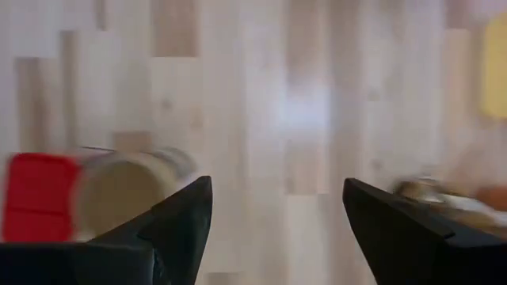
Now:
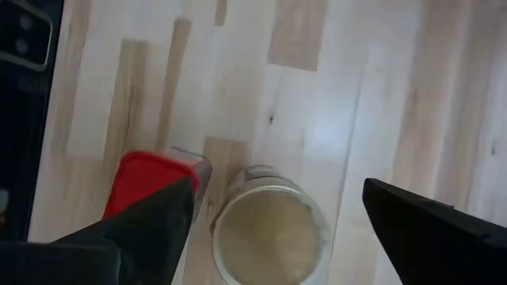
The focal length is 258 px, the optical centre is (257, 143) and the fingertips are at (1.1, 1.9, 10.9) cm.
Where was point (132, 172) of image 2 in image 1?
[19, 172]
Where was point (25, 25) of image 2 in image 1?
out of view
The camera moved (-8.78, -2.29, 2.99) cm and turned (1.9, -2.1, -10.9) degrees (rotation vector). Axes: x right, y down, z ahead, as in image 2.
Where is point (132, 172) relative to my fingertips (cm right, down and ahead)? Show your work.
Match in image 1: (19, 172)
Lens distortion: small
With the camera's turn undone = (19, 172) rotated by (-1.9, 2.1, 10.9) degrees = (34, 136)
Shift in x = 34 - 132 = -98 px
Pixels from centre = 34 - 257 = -223 px
Depth = (focal length * move right - pixels from centre * move ahead) / shift = (258 * (-8.78) - (-223) * 2.99) / (-98) = (-2265.24 - (-666.77)) / (-98) = -1598.47 / (-98) = 16.3 cm
Right of the camera = (x - centre x) * depth / focal length = (132 - 257) * 16.3 / 258 = -7.9 cm
Down from the camera = (y - centre y) * depth / focal length = (172 - 143) * 16.3 / 258 = 1.8 cm
From the fingertips = (right, down, depth) - fingertips = (-7.9, 1.8, 16.3) - (1.1, 1.9, 10.9) = (-9.0, -0.1, 5.4) cm
Would the fingertips close on that exact spot? no
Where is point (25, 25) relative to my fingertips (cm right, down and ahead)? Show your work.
Match in image 1: out of view, so can't triangulate
Depth by eye: about 20.8 cm
Right of the camera: about -18.9 cm
Down from the camera: about -9.7 cm
From the fingertips = (right, down, depth) - fingertips = (-18.9, -9.7, 20.8) - (1.1, 1.9, 10.9) = (-20.0, -11.6, 9.9) cm
Would the fingertips close on that exact spot? no
